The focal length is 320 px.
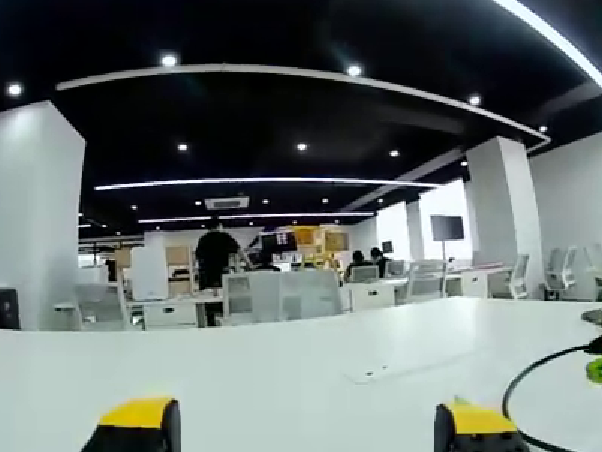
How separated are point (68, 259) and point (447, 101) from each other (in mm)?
4381

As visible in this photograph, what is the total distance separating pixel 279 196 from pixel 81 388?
17.720 ft

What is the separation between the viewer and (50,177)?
7.194 ft

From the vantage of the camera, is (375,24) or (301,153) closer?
(375,24)

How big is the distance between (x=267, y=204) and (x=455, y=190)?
3656 mm

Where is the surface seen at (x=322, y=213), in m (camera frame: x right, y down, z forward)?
(0.403, -0.237, 5.839)

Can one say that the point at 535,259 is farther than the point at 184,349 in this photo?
Yes

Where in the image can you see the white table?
[247,392]

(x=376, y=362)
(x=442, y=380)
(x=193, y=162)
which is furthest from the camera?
(x=193, y=162)

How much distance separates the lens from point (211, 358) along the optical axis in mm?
564

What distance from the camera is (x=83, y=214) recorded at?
15.933 ft

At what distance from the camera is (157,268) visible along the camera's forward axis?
7.138ft

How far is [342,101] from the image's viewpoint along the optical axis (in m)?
3.583

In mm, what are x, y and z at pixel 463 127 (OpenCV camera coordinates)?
(2409, -1509, 4115)

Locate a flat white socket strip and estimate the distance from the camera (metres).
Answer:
(390, 367), 0.436 metres

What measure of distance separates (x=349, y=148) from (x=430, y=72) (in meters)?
2.047

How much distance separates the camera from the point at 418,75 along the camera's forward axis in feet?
10.037

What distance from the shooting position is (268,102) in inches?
139.90

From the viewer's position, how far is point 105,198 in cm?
510.8
